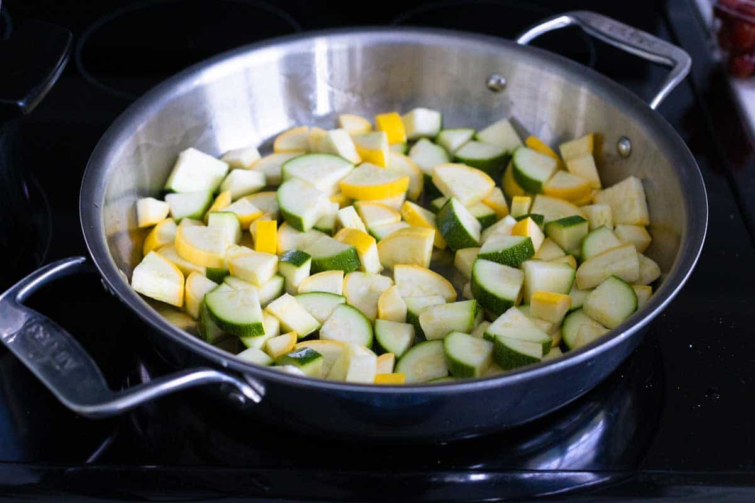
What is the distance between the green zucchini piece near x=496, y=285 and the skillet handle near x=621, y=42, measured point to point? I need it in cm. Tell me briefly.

16.6 cm

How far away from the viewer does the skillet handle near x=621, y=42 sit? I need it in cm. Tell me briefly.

The skillet handle near x=621, y=42 sits about 73.0 cm away.

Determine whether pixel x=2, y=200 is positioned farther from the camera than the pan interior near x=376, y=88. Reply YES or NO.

NO

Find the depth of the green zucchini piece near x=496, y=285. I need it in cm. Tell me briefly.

Around 66.4 cm.

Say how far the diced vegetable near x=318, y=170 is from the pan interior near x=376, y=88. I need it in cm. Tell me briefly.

Roughly 7.9 cm in a straight line.

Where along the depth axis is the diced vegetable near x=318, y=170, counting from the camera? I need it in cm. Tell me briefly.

73.4 cm.

